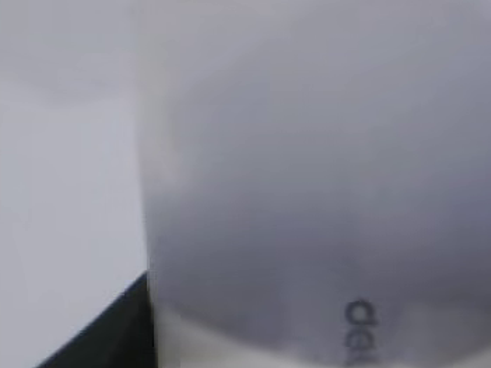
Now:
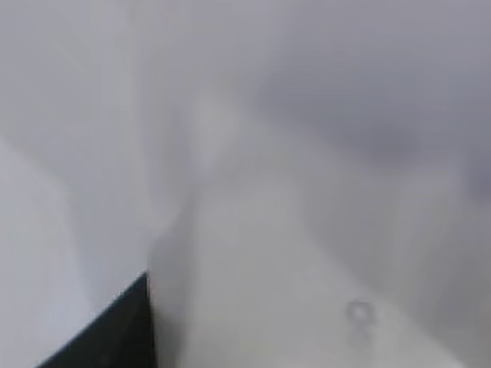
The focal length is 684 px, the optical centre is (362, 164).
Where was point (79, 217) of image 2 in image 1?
hidden
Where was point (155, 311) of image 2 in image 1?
on the gripper
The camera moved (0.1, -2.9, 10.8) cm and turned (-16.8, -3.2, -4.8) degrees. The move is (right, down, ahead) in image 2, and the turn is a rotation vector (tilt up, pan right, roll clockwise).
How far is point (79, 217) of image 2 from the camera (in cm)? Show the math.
In image 1: hidden, so can't triangulate
Depth ~ 15.3 cm
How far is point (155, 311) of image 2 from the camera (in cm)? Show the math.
In image 1: it moves with the camera, so can't triangulate
Depth ~ 10.3 cm
